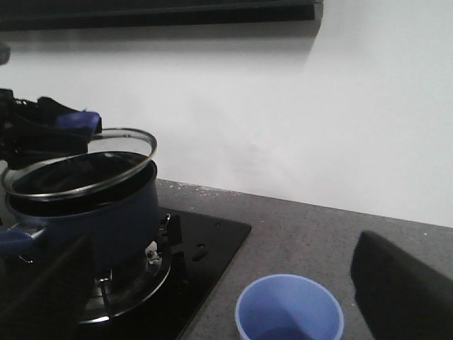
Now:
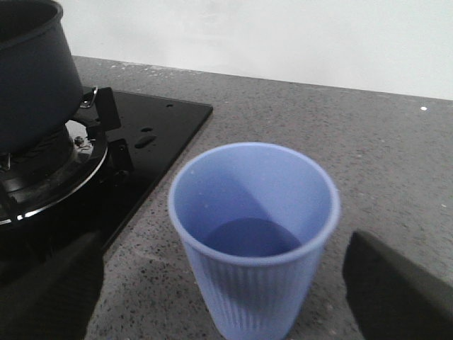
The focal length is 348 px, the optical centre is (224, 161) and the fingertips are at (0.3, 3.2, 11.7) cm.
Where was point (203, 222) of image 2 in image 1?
[253, 329]
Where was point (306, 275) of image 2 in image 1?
out of view
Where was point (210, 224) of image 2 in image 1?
[258, 331]
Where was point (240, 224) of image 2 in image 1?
[278, 332]
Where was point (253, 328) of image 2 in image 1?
out of view
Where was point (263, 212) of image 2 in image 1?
[294, 323]
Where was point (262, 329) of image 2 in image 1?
out of view
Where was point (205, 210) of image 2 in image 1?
[254, 321]
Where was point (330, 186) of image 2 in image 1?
[338, 310]
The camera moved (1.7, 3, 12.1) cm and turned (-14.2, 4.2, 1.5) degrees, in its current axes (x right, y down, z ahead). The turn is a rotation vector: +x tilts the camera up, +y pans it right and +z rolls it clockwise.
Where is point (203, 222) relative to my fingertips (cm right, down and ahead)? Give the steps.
Match in image 1: (253, 329)
Lens distortion: small
Corrected for the turn = (253, 329) rotated by (14.2, -4.2, -1.5) degrees = (229, 231)
Disparity in x = 229 − 203 = 26 px
Pixels from centre = 229 − 224 = 5 px
Depth = (focal length × move right − pixels from centre × move ahead) ÷ disparity = (348 × 1.7 − 5 × 12.1) ÷ 26 = (591.6 − 60.5) ÷ 26 = 531.1 ÷ 26 = 20.4 cm
Right of the camera = (x − centre x) × depth ÷ focal length = (203 − 224) × 20.4 ÷ 348 = -1.2 cm
Down from the camera = (y − centre y) × depth ÷ focal length = (222 − 161) × 20.4 ÷ 348 = 3.6 cm
Offset = (right, down, depth) − fingertips = (-1.2, 3.6, 20.4) − (0.3, 3.2, 11.7) = (-1.5, 0.4, 8.7) cm
Between the fingers? no
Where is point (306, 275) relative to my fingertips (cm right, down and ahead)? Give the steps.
Match in image 1: out of view, so can't triangulate
Depth ≈ 16.7 cm
Right of the camera = (x − centre x) × depth ÷ focal length = (306 − 224) × 16.7 ÷ 348 = 3.9 cm
Down from the camera = (y − centre y) × depth ÷ focal length = (275 − 161) × 16.7 ÷ 348 = 5.5 cm
Offset = (right, down, depth) − fingertips = (3.9, 5.5, 16.7) − (0.3, 3.2, 11.7) = (3.6, 2.3, 5.0) cm
Between the fingers? no
